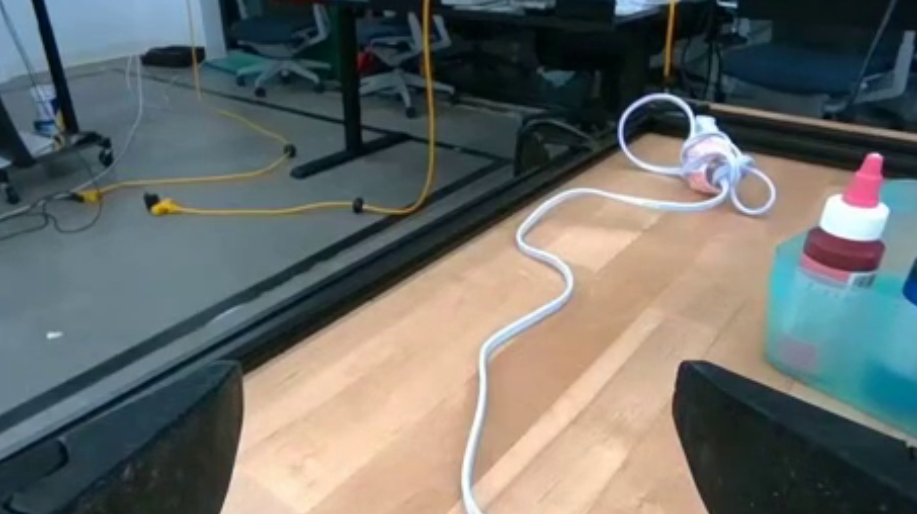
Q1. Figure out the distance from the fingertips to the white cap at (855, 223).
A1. approx 30 cm

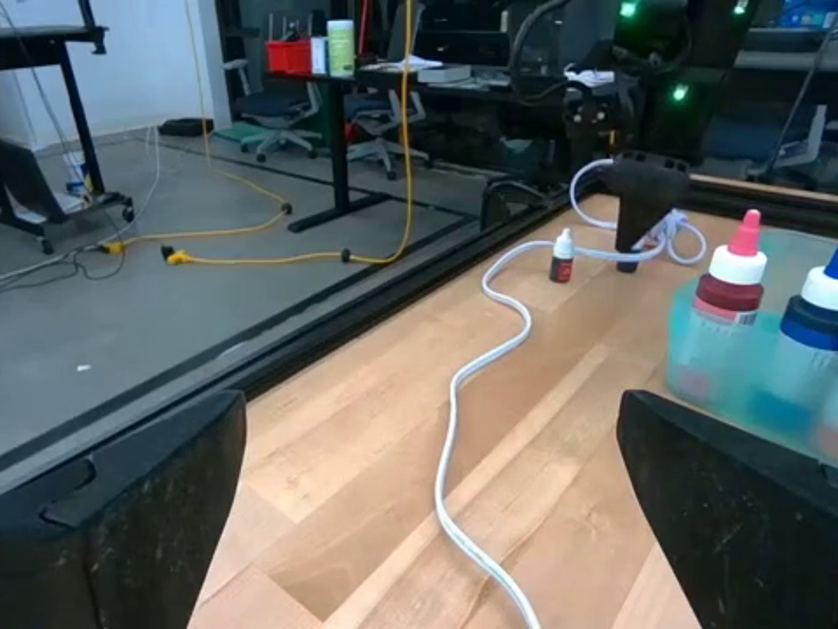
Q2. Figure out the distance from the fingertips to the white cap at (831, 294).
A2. approx 30 cm

